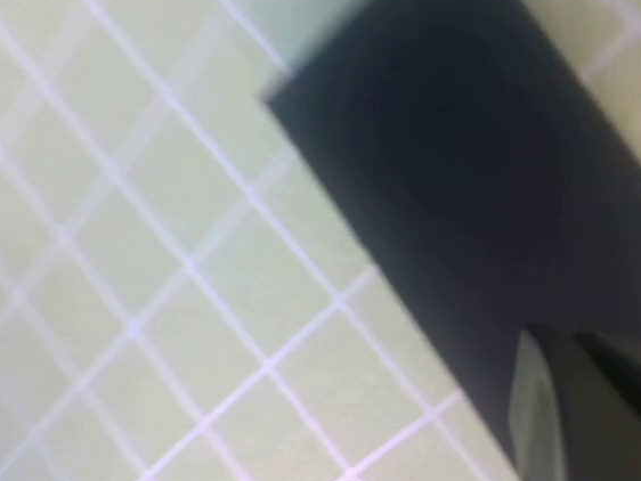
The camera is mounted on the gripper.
which nearer the black lid at (469, 171) vs the spot at (311, 378): black lid at (469, 171)
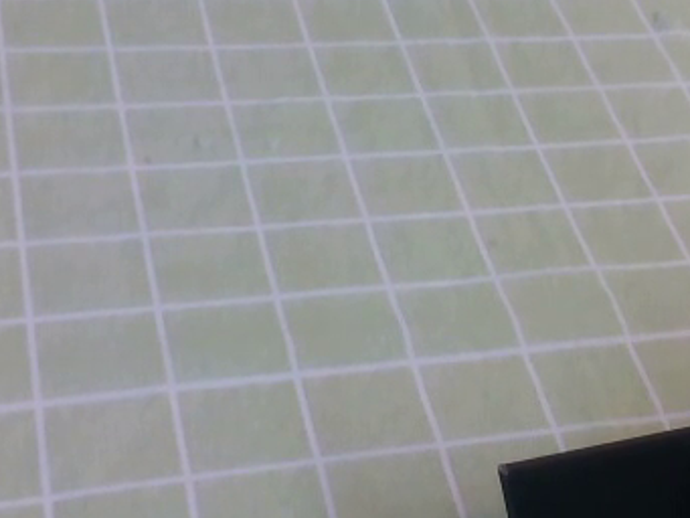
which nearer the spot at (316, 85) vs the spot at (231, 442): spot at (231, 442)
